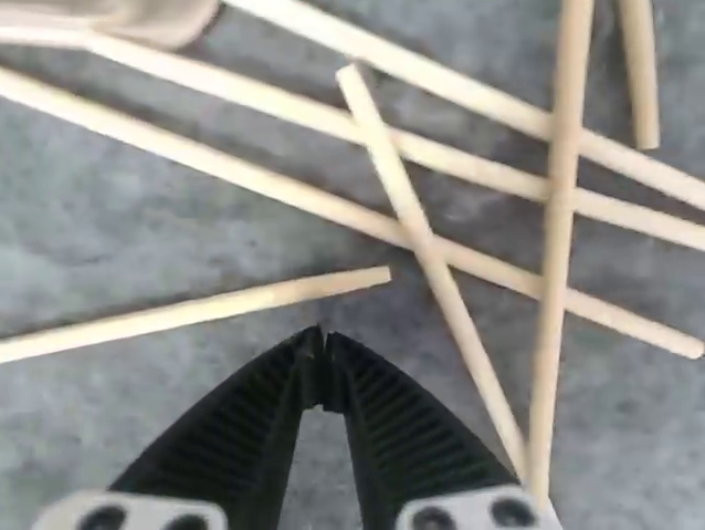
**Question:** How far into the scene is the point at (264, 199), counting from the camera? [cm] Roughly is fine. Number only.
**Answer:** 12

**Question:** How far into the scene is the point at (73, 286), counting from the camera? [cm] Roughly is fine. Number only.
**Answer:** 12

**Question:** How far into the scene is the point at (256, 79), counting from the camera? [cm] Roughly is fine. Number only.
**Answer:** 11

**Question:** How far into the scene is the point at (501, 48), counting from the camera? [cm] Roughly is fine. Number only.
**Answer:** 11

